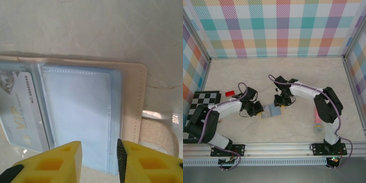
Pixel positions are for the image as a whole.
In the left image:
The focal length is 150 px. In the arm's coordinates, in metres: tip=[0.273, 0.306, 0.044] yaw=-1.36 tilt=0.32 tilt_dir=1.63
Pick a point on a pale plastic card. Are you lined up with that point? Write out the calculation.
Pale plastic card: pixel (17, 110)
Going straight down, the gripper lands at: (111, 121)
Offset right in the image ≈ -0.097 m
Offset up in the image ≈ -0.007 m (as if seen from straight overhead; perspective puts the point's pixel above the landing spot)
Image right, in the arm's axes = (cos(yaw), sin(yaw)) = (cos(-1.36), sin(-1.36)) = (0.209, -0.978)
Image up, in the arm's axes = (-sin(yaw), cos(yaw)) = (0.978, 0.209)
Move = offset right * image right + offset up * image up = -0.097 * (0.209, -0.978) + (-0.007) * (0.978, 0.209) = (-0.027, 0.093) m
New position = tip + move = (0.273, 0.306) + (-0.027, 0.093) = (0.246, 0.399) m
Length of the move = sqrt((-0.027)^2 + 0.093^2) = 0.097 m
Lined up (within 0.02 m)? 0.097 >= 0.02, so no
